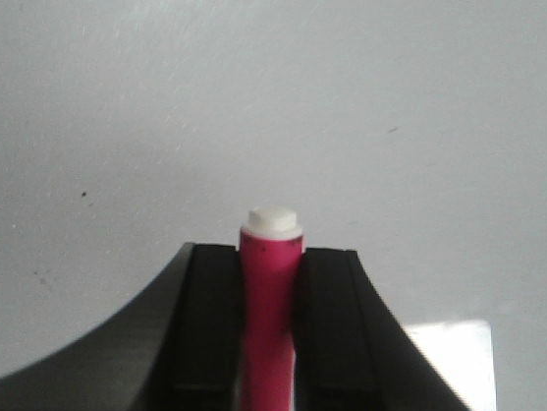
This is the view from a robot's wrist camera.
The camera's distance to the spot at (510, 187) comes out to 210 mm.
Relative to the camera, the spot at (373, 341) sits at a depth of 86 mm.
Measured from the camera, the farther of the spot at (27, 356) and the spot at (180, 382) is the spot at (27, 356).
Checking the spot at (199, 192) against the spot at (289, 406), the one with less depth is the spot at (289, 406).
The estimated depth of the spot at (349, 343) from the camera is 84 mm.
The 3D distance between the spot at (510, 187) and the spot at (180, 382) comes to 181 mm.
